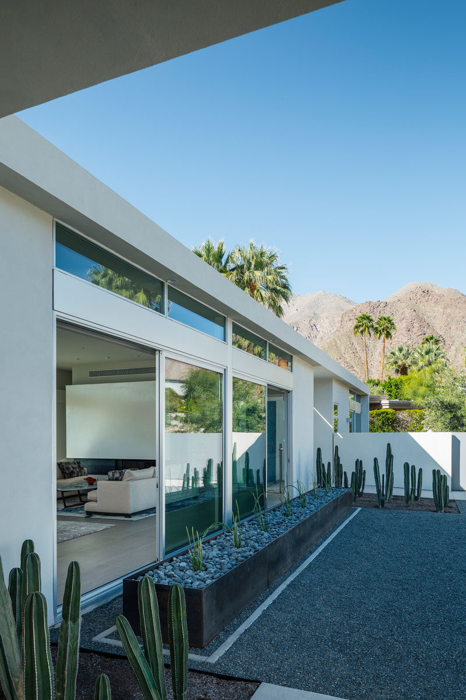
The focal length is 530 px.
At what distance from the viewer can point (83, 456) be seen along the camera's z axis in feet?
42.1

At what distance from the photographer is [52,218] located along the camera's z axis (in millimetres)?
4125

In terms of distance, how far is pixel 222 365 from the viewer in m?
7.39

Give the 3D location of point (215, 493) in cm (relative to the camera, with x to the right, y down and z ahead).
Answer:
(-24, 192, 704)

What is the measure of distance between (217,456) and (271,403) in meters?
2.96

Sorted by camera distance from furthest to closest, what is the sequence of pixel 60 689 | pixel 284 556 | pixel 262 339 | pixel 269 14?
pixel 262 339 > pixel 284 556 > pixel 60 689 > pixel 269 14

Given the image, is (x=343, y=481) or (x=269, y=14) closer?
(x=269, y=14)

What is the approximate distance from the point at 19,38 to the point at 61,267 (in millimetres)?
2522

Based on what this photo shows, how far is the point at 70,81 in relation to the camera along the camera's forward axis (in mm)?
2111

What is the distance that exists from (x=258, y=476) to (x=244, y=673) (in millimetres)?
5728

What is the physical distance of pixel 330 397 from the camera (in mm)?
14781

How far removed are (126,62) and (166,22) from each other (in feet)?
0.94

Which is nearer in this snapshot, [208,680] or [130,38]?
[130,38]

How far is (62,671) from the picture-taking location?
2367 mm

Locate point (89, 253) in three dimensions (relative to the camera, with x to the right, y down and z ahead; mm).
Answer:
(-1258, -845, 4613)

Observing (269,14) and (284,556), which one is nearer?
(269,14)

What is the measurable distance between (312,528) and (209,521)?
1.31 m

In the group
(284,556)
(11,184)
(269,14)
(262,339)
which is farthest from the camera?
(262,339)

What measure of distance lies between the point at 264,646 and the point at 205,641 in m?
0.41

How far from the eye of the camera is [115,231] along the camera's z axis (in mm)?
4480

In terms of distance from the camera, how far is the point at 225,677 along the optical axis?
125 inches

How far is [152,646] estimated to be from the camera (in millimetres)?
2465

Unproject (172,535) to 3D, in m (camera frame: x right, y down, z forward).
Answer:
(-0.66, 2.01, 5.72)
